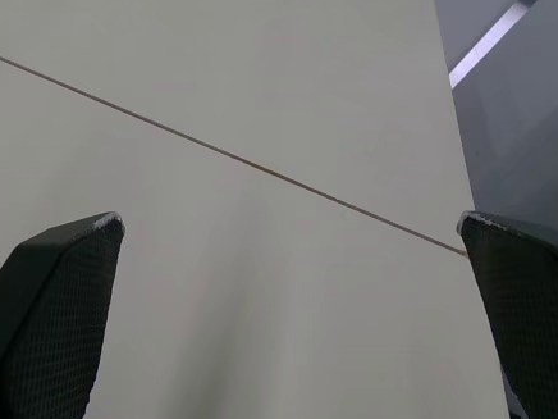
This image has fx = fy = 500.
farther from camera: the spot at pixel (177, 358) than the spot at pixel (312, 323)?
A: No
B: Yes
A
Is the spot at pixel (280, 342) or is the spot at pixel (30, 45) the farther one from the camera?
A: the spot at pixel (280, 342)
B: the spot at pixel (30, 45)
B
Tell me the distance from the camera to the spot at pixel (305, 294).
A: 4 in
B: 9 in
B
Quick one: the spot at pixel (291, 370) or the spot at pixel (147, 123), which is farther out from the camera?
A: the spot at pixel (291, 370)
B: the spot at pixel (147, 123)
B
